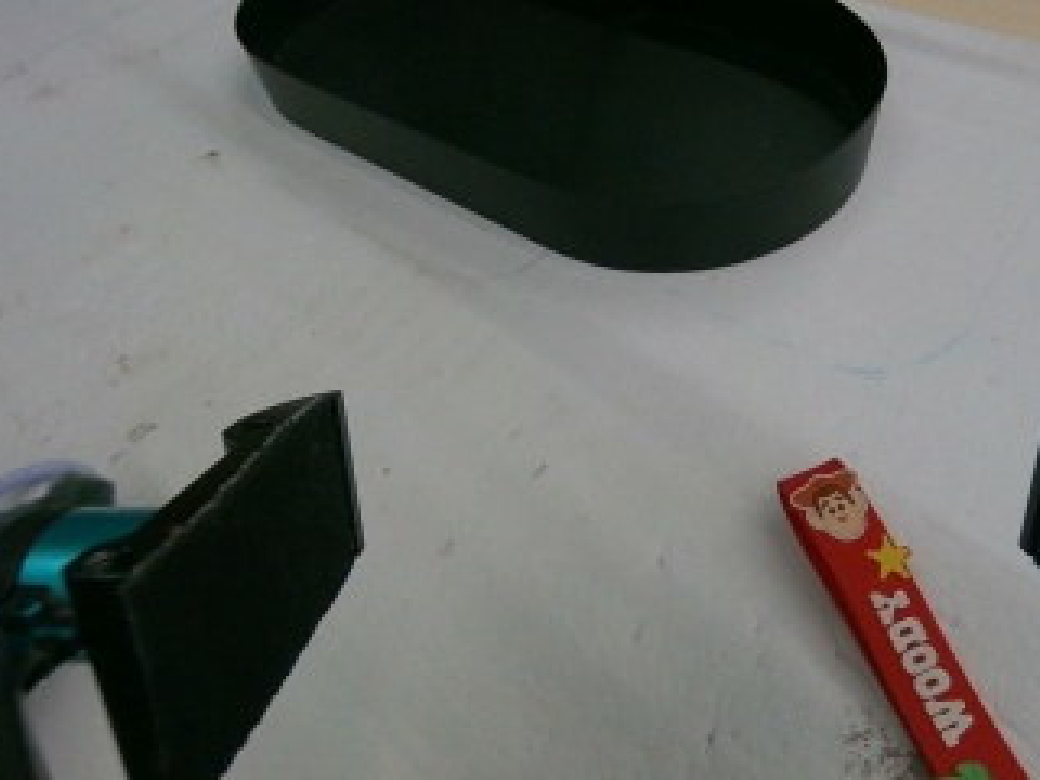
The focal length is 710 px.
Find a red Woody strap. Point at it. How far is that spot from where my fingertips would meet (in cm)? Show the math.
Where the fingertips would meet: at (669, 430), depth ≈ 11.2 cm
Red Woody strap: at (856, 554), depth ≈ 15.9 cm
Forward = object depth - fingertip depth = 15.9 - 11.2 = 4.7 cm
Right of the fingertips ≈ 4.6 cm
Down from the fingertips ≈ 3.1 cm
Total distance = √(forward² + right² + down²) = √(4.7² + 4.6² + 3.1²) = 7.3 cm
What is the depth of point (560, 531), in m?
0.185
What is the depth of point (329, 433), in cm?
8.7
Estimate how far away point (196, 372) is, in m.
0.227
